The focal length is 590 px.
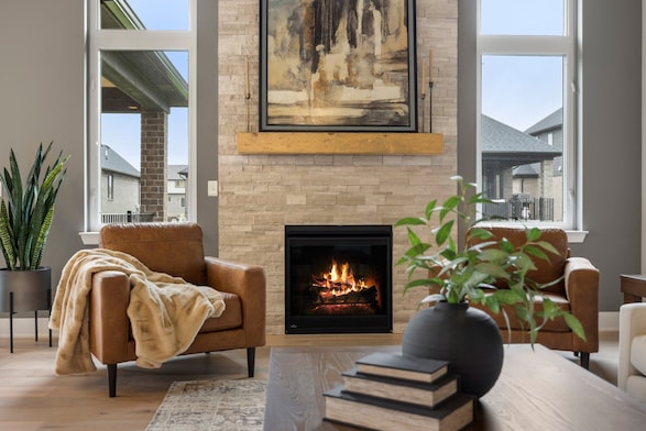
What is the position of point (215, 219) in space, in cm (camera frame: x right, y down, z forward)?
(-80, 3, 435)

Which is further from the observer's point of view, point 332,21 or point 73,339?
point 332,21

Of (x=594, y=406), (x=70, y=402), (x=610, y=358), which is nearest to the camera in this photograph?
(x=594, y=406)

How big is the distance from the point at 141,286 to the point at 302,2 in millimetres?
2499

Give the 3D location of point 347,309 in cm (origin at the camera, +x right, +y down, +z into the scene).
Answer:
(18, 69, 432)

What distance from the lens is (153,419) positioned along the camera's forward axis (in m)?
2.53

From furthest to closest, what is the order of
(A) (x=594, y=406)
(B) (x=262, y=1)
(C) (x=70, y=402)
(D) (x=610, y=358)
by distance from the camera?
(B) (x=262, y=1)
(D) (x=610, y=358)
(C) (x=70, y=402)
(A) (x=594, y=406)

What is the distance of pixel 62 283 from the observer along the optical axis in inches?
124

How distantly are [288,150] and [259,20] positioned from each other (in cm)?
99

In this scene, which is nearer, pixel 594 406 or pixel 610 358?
pixel 594 406

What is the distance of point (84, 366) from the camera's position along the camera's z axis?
2947 mm

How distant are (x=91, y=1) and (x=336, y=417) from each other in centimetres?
402

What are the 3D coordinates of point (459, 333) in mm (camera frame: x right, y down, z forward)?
(353, 306, 1537)

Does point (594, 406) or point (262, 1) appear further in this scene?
point (262, 1)

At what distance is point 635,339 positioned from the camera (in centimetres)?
240

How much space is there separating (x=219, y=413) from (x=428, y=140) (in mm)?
2499

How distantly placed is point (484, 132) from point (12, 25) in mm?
3581

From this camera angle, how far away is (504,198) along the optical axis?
459 centimetres

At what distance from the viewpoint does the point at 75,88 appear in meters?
4.27

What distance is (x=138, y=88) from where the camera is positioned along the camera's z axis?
4.43 metres

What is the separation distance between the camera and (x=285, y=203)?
4317mm

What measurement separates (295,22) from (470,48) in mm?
1341

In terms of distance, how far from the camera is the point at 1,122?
4223 mm
